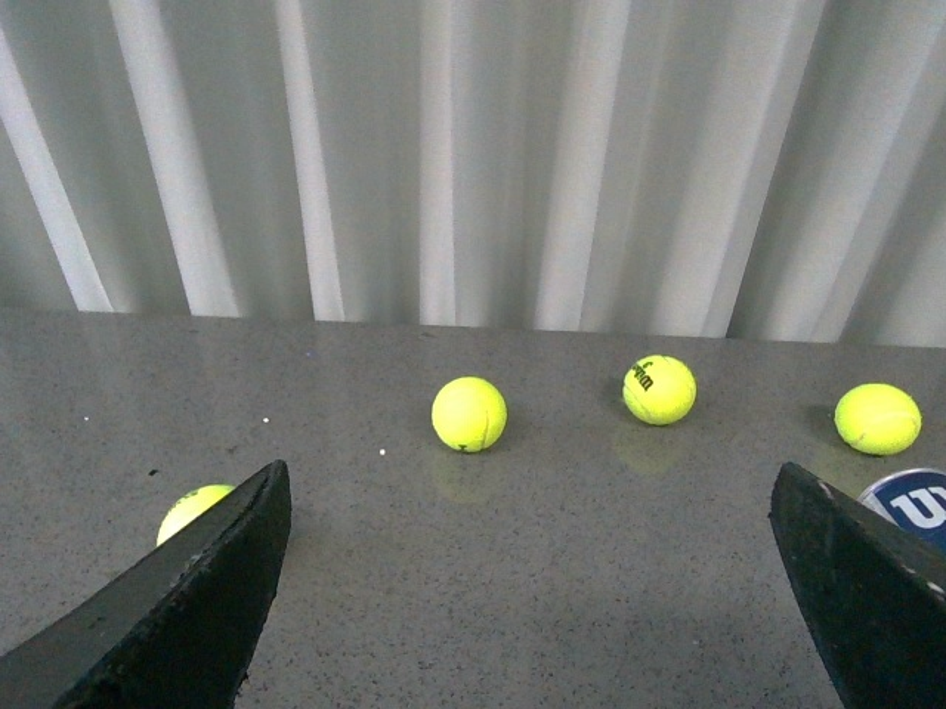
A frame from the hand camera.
[request] what's the side-to-side gap from the fingers to the can near (x=908, y=498)
[reply] 243mm right
[request] fingertips to the can near (x=908, y=498), forward component along the tool axis only?
[reply] approximately 175mm
[request] If I want the jaws centered on the can near (x=908, y=498) vertically in the wrist view, how far up or down do I go?
[reply] 167mm down
